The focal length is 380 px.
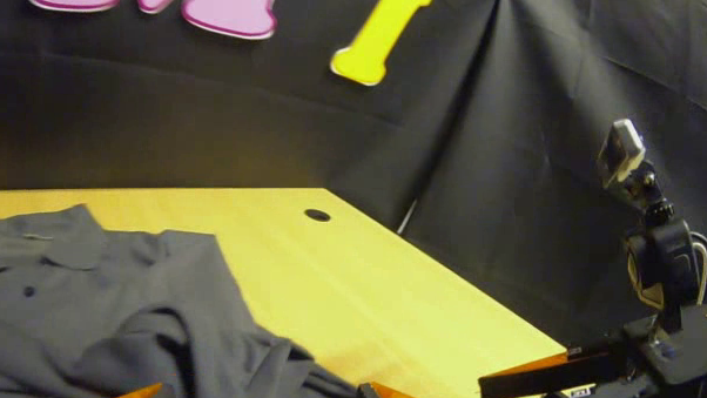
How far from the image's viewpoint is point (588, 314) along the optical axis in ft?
2.77

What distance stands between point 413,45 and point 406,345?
25.75 inches

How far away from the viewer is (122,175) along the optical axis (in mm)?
531

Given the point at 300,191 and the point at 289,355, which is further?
the point at 300,191

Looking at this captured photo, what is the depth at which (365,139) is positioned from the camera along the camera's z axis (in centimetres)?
84.9

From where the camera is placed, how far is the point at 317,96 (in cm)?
68.3

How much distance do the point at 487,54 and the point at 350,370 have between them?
0.90 meters

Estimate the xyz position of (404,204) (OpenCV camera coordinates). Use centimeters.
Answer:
(14.8, 1.7, 108.9)

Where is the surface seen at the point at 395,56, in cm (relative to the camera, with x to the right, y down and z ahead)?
(9.9, -33.1, 74.3)

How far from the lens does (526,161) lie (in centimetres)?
85.4

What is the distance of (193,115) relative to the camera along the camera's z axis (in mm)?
547

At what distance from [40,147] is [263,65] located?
1.220 ft

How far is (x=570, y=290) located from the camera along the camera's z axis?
89.0 centimetres

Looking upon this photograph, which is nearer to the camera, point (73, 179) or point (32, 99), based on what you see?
point (32, 99)

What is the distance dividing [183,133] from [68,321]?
1.268 ft

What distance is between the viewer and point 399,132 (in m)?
0.91

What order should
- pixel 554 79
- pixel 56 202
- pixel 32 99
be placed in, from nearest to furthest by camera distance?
pixel 32 99 → pixel 56 202 → pixel 554 79

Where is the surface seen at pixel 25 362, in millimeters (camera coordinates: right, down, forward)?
(-242, 138, 183)

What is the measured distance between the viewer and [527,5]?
0.82m

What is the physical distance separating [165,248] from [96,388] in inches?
9.78

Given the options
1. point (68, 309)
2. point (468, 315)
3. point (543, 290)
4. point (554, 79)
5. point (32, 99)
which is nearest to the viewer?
point (68, 309)

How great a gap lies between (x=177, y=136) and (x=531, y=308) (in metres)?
0.96

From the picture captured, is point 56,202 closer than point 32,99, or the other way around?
point 32,99
